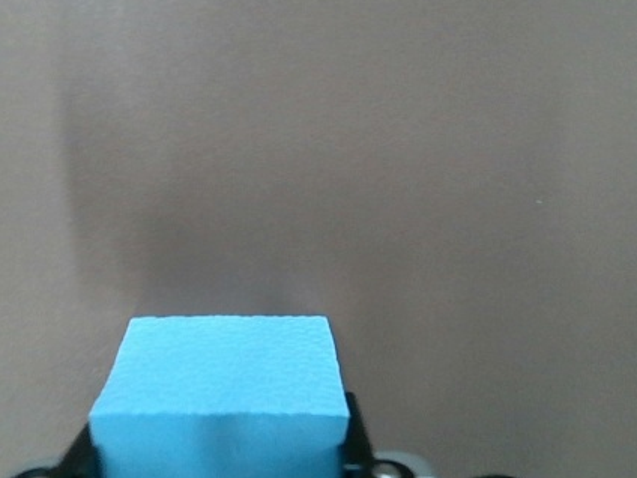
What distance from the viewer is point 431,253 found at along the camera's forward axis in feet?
0.605

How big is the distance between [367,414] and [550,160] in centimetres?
9.8

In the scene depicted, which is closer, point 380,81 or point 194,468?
point 194,468

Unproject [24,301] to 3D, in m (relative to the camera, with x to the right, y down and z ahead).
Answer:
(-0.089, 0.019, 0.169)

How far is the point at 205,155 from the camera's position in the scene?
0.552ft

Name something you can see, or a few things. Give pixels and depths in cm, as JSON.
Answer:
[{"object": "light blue block", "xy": [218, 424], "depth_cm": 12.9}]

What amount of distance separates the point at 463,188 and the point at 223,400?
0.096 meters

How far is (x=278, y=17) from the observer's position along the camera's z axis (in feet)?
0.530

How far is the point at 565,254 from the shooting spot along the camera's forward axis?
0.191m

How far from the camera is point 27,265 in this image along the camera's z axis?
0.549 ft

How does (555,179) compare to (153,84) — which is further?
(555,179)

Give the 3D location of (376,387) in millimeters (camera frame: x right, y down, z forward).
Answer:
(18, 47, 192)

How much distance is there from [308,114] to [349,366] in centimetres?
8.0

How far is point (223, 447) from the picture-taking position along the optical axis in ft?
0.428

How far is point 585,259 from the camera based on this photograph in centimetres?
19.2

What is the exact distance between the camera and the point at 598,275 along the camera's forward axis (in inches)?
7.63

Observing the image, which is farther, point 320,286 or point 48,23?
point 320,286

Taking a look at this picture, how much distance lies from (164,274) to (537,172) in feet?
0.387
